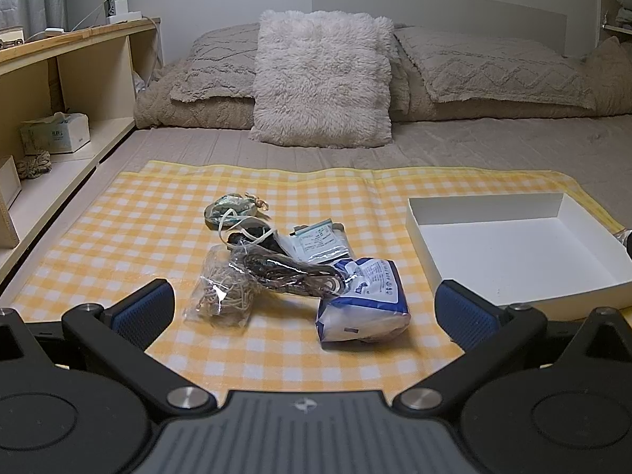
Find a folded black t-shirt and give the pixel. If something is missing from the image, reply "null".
null

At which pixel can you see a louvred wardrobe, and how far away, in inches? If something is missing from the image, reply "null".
null

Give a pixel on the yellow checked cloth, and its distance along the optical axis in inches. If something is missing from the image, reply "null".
(120, 217), 24.4 inches

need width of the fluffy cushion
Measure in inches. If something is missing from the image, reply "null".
13.8

